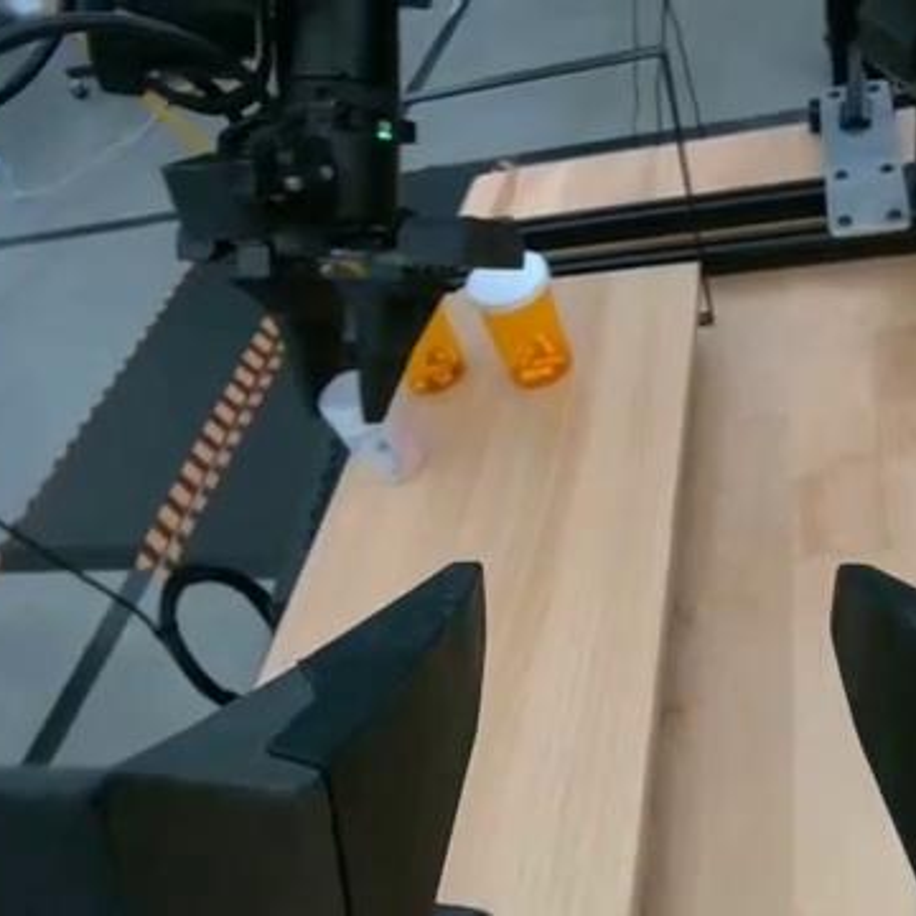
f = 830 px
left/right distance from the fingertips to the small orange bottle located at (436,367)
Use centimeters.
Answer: 9.8 centimeters left
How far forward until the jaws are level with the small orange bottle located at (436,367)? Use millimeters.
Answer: About 384 millimeters
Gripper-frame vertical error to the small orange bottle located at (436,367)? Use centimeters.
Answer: 5.6 centimeters down
